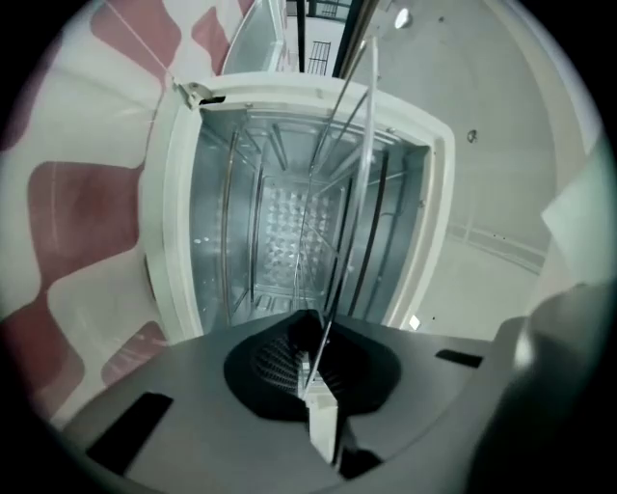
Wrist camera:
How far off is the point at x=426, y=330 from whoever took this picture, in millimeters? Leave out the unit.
1928
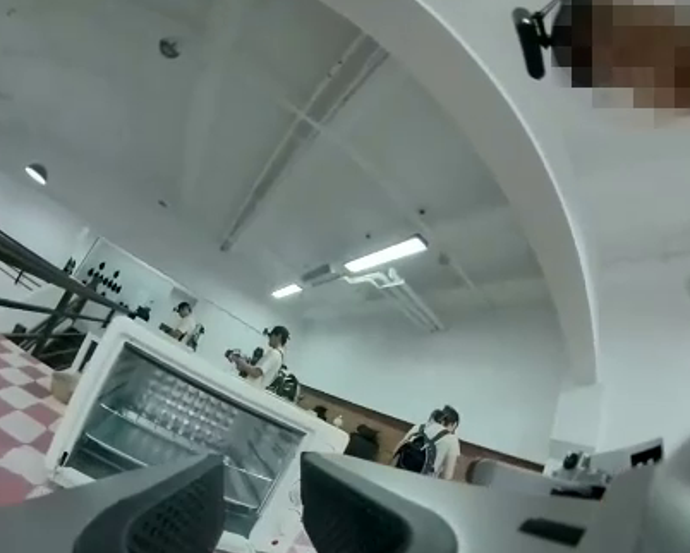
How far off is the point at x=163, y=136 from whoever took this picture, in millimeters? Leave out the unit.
3243
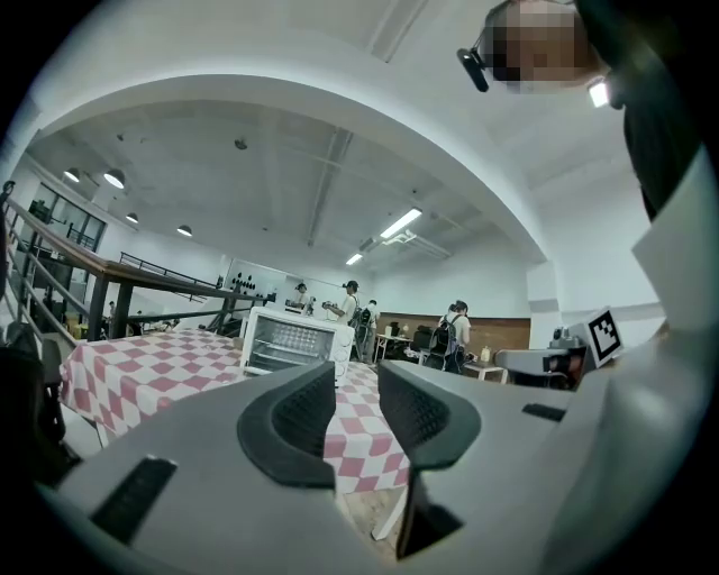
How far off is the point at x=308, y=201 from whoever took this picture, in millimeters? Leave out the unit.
3861
